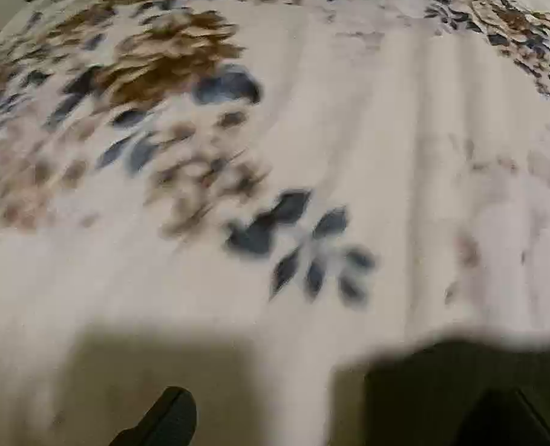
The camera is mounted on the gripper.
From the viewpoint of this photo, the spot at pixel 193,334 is 0.166 meters away.
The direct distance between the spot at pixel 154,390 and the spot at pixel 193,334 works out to 0.033 meters.
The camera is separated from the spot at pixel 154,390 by 0.155 meters.
